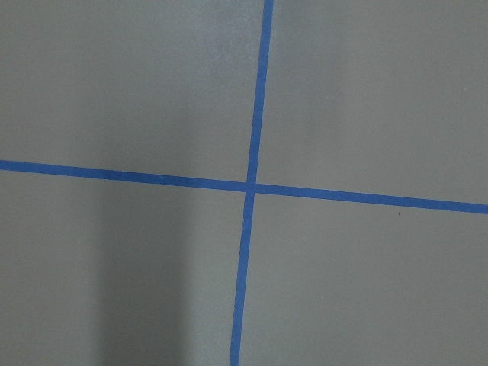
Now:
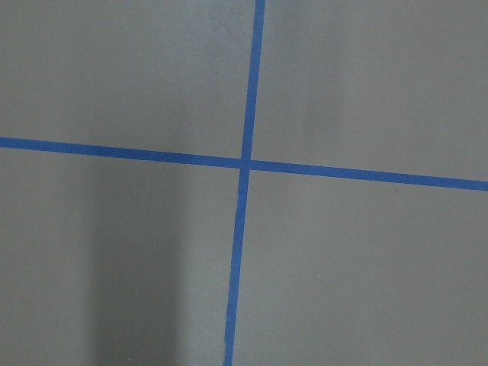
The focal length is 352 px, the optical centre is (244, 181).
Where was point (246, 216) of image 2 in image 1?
[251, 239]
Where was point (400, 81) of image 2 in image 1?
[403, 107]
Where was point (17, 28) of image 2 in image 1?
[29, 54]
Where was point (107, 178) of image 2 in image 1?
[116, 201]
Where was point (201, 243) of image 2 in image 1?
[207, 265]
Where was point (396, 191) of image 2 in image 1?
[398, 214]
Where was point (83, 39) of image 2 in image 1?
[93, 65]
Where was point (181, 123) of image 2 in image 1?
[188, 147]
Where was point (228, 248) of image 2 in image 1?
[233, 270]
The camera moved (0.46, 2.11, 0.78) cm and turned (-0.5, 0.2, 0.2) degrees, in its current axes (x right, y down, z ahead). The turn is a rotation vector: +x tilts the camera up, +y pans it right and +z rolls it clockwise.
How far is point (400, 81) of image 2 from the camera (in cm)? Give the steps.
Same point in image 1: (403, 107)
Lens distortion: small
Without the rotation = (403, 107) rotated by (0.5, -0.2, -0.2) degrees = (402, 103)
Disparity in y = 103 - 81 = 22 px
Pixels from centre = 103 - 181 = -78 px
Depth = (focal length * move down - pixels from centre * move ahead) / disparity = (352 * 2.11 - (-78) * 0.78) / 22 = (742.72 - (-60.84)) / 22 = 803.56 / 22 = 36.5 cm
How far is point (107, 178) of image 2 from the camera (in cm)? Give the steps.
Same point in image 1: (116, 201)
Lens distortion: small
Without the rotation = (116, 201) rotated by (0.5, -0.2, -0.2) degrees = (115, 198)
Disparity in y = 198 - 178 = 20 px
Pixels from centre = 198 - 181 = 17 px
Depth = (focal length * move down - pixels from centre * move ahead) / disparity = (352 * 2.11 - 17 * 0.78) / 20 = (742.72 - 13.26) / 20 = 729.46 / 20 = 36.5 cm
